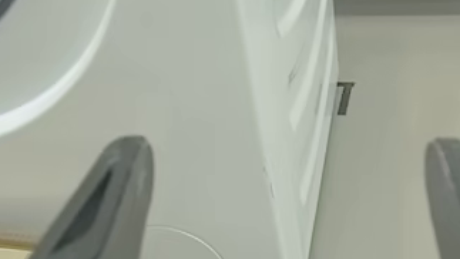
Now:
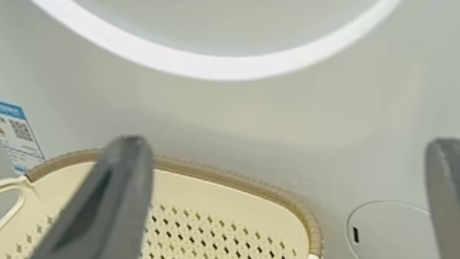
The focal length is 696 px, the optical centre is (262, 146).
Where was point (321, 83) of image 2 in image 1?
[52, 134]
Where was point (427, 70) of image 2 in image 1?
[138, 106]
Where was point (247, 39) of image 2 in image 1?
out of view
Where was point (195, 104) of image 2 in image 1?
out of view
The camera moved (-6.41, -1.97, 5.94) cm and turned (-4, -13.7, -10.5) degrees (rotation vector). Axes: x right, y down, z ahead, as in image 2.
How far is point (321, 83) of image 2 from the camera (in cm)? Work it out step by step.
Same point in image 1: (52, 134)
Lens distortion: small
With the camera's turn undone = (52, 134) rotated by (4, 13.7, 10.5) degrees = (233, 65)
Shift in x = 233 - 321 = -88 px
Pixels from centre = 233 - 262 = -29 px
Depth = (focal length * move right - pixels from centre * move ahead) / shift = (696 * (-6.41) - (-29) * 5.94) / (-88) = (-4461.36 - (-172.26)) / (-88) = -4289.1 / (-88) = 48.7 cm
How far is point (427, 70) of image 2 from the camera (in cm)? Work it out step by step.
Same point in image 1: (138, 106)
Lens distortion: small
With the camera's turn undone = (138, 106) rotated by (4, 13.7, 10.5) degrees = (318, 51)
Shift in x = 318 - 427 = -109 px
Pixels from centre = 318 - 262 = 56 px
Depth = (focal length * move right - pixels from centre * move ahead) / shift = (696 * (-6.41) - 56 * 5.94) / (-109) = (-4461.36 - 332.64) / (-109) = -4794 / (-109) = 44.0 cm
